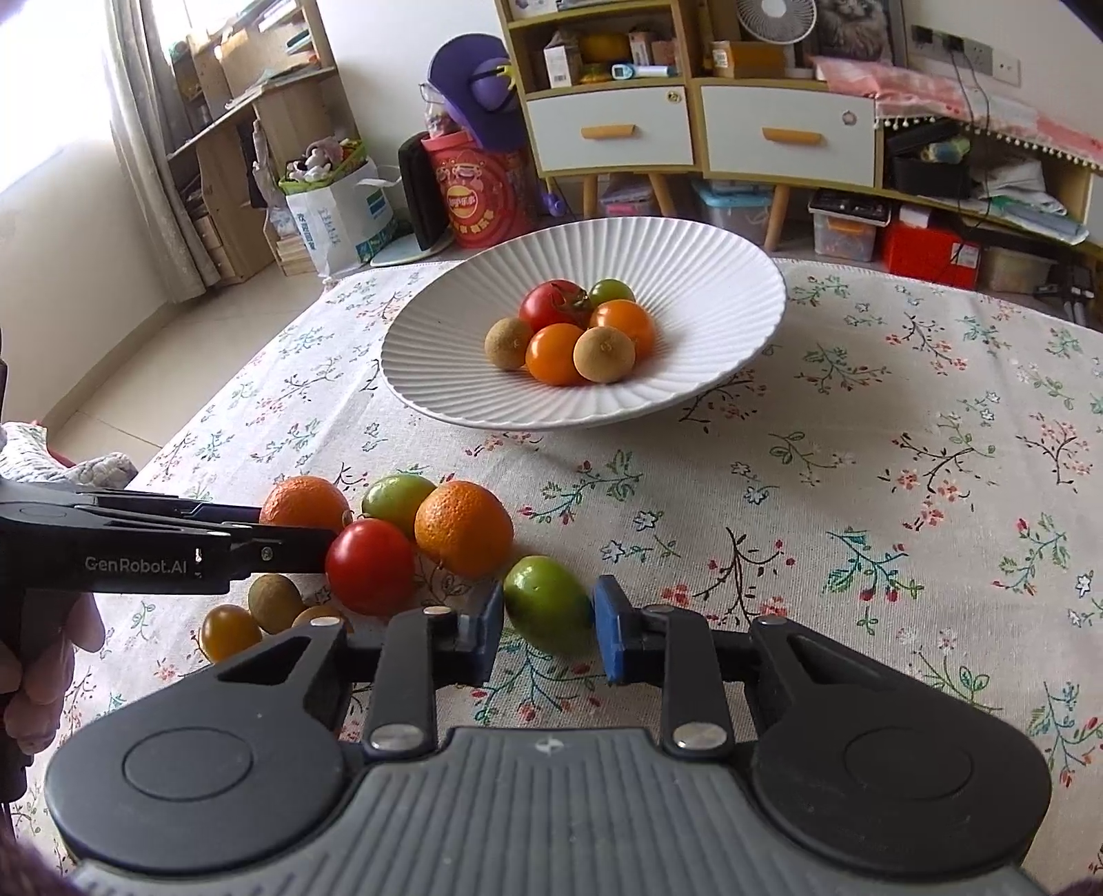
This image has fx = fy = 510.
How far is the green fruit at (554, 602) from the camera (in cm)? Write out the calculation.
Real size ≈ 2.1 cm
Edge pixels: (522, 635), (576, 581)
Apparent size = sqrt((576 - 522)^2 + (635 - 581)^2) = 76 px
Depth = focal length * real size / apparent size = 510 * 2.1 / 76 = 14.1 cm
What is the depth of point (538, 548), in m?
0.194
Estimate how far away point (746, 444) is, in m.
0.209
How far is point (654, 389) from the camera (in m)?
0.192
